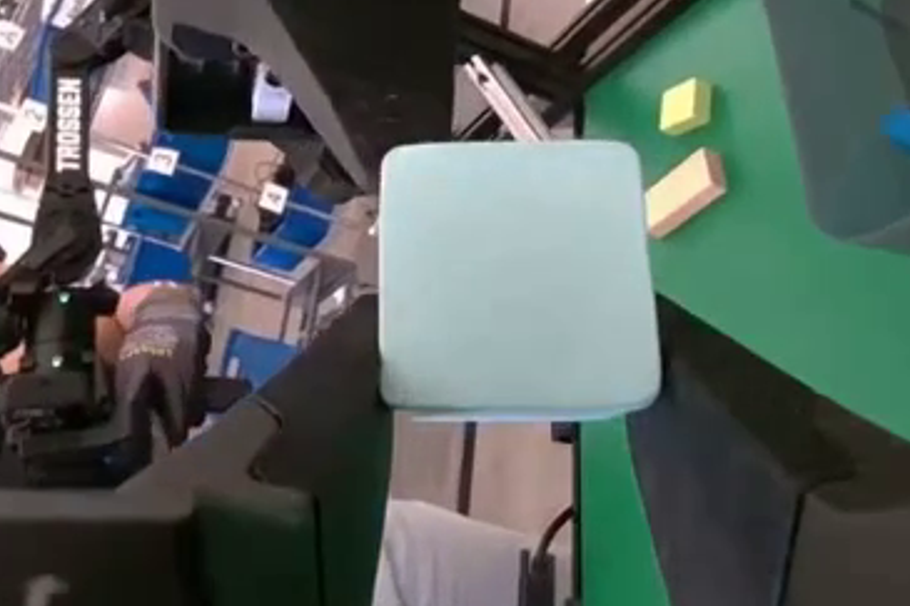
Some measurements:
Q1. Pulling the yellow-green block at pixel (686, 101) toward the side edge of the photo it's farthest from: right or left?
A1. left

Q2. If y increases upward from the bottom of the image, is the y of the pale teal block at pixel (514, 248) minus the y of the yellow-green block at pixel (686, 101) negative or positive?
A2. negative

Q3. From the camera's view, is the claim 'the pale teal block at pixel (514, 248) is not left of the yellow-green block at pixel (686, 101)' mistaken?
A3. yes

